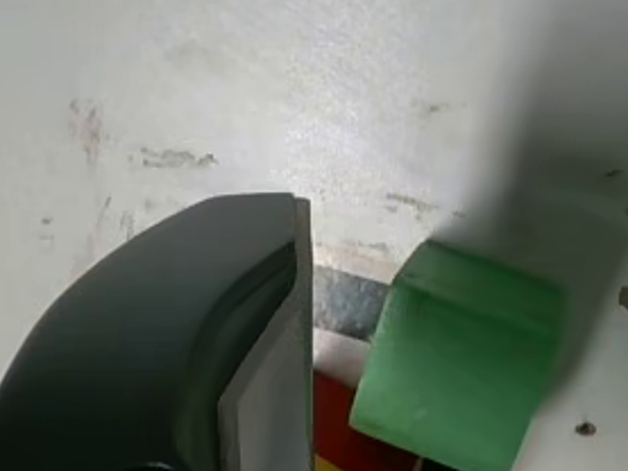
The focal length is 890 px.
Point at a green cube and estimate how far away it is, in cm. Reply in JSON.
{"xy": [470, 331], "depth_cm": 19.7}
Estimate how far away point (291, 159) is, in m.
0.24
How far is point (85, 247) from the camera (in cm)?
26.7
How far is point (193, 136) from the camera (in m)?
0.24
